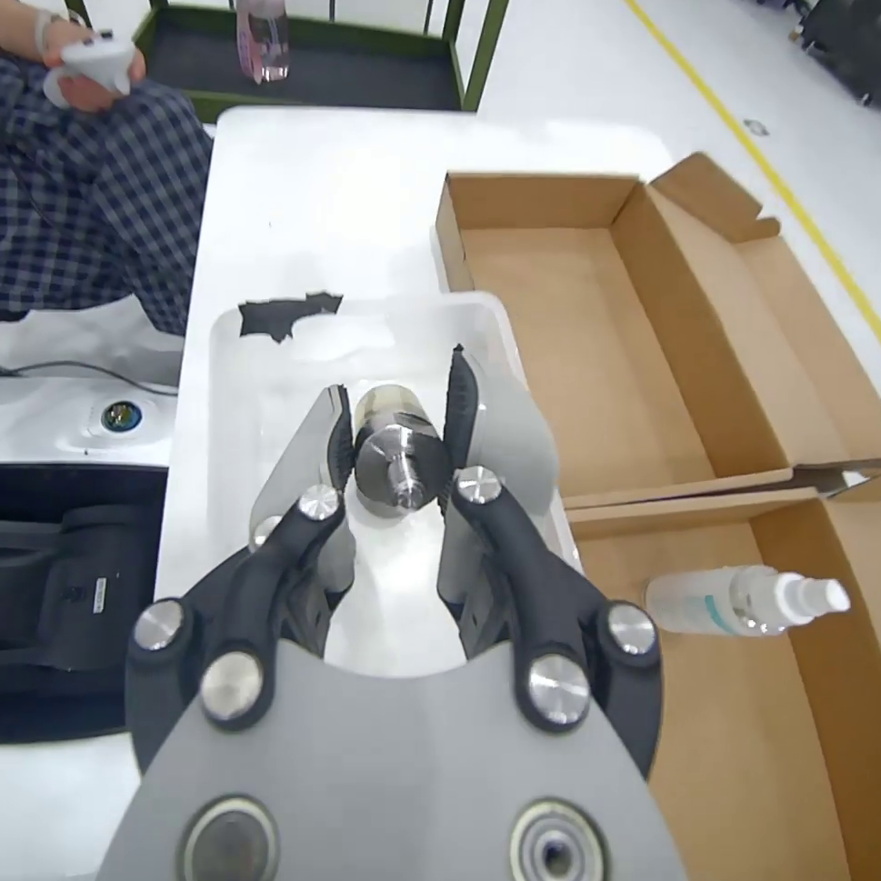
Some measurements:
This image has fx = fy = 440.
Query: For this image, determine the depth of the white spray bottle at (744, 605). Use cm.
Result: 22.8 cm
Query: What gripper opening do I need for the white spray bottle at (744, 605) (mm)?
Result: 39 mm
